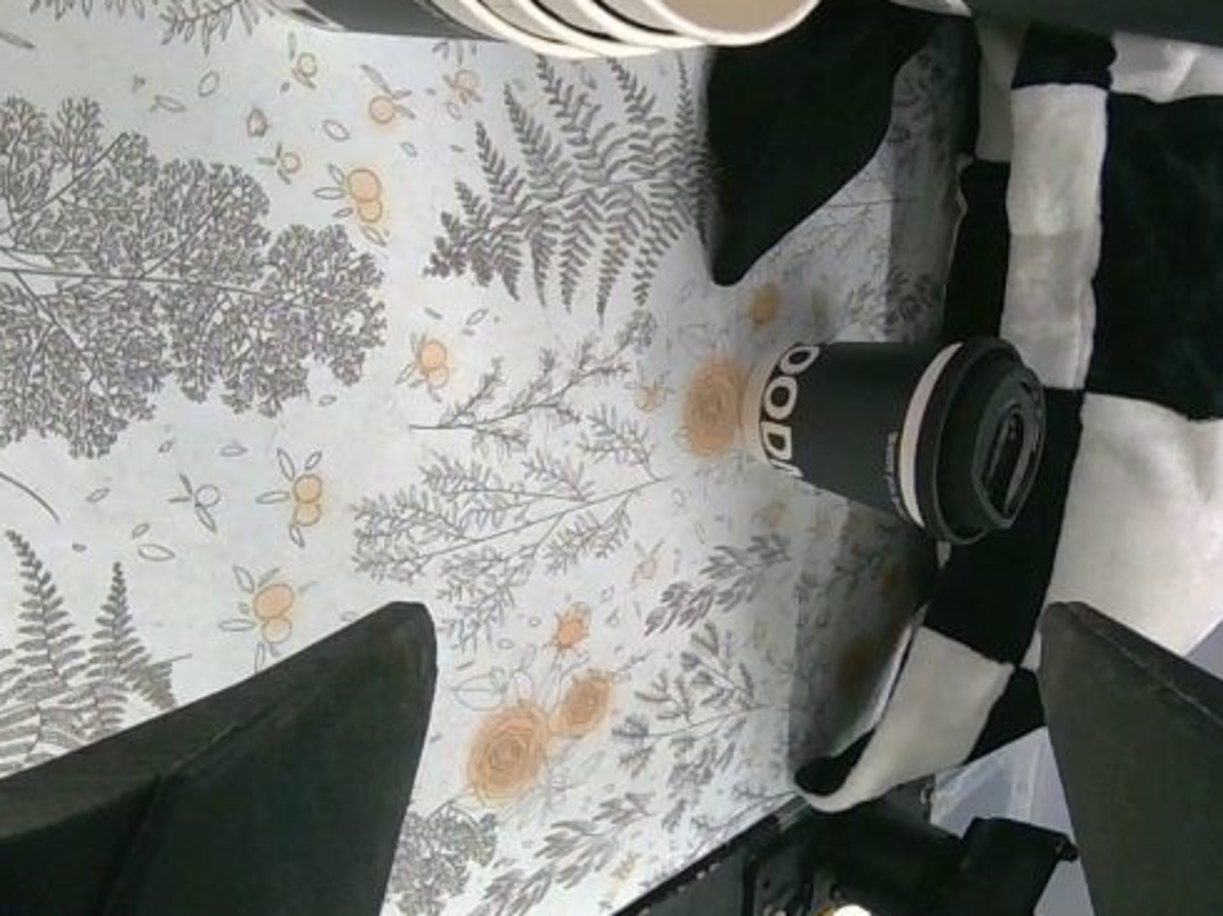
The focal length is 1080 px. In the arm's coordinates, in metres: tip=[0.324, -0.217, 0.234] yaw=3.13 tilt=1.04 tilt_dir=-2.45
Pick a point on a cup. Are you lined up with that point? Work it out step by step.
Cup: pixel (902, 425)
Where the gripper would land if lowered straight down: (74, 399)
Error right in the picture: about 0.269 m
Error up in the picture: about -0.043 m
Picture right, in the arm's axes = (cos(yaw), sin(yaw)) = (cos(3.13), sin(3.13)) = (-1.000, 0.012)
Picture up, in the arm's axes = (-sin(yaw), cos(yaw)) = (-0.012, -1.000)
Move = error right * picture right + error up * picture up = 0.269 * (-1.000, 0.012) + (-0.043) * (-0.012, -1.000) = (-0.268, 0.046) m
Target = tip + move = (0.324, -0.217) + (-0.268, 0.046) = (0.056, -0.171) m
Distance to move = sqrt((-0.268)^2 + 0.046^2) = 0.272 m
Lined up (within 0.02 m)? 0.272 >= 0.02, so no
